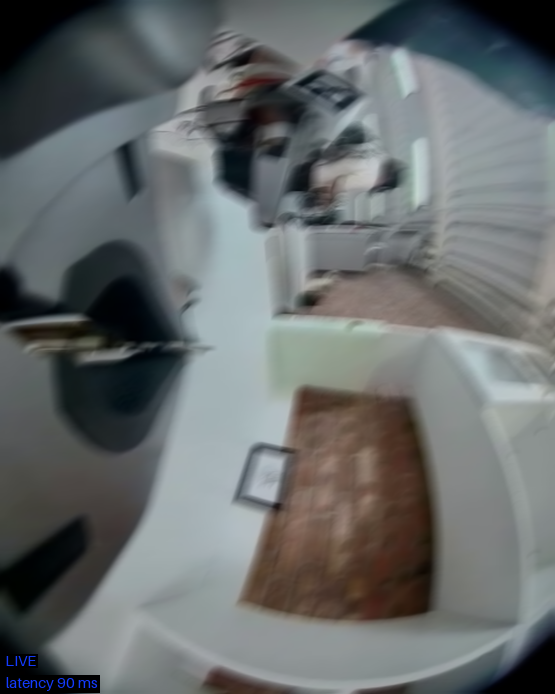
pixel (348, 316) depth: 1.26 m
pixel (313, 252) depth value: 2.17 m
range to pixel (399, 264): 3.05 m
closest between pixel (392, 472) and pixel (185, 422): Pixel (185, 422)
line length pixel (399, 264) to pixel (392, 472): 4.06 m
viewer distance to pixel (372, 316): 1.23 m
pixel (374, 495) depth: 0.35 m
